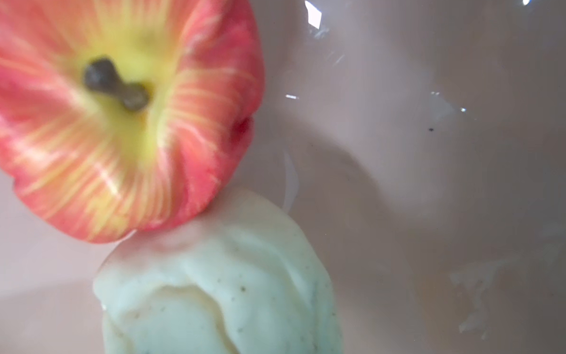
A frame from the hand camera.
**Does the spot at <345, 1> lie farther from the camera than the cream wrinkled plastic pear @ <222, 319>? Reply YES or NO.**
YES

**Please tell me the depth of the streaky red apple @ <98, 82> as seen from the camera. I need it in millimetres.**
50 millimetres

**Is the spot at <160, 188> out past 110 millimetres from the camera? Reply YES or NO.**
NO

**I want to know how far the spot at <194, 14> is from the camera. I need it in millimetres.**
55 millimetres

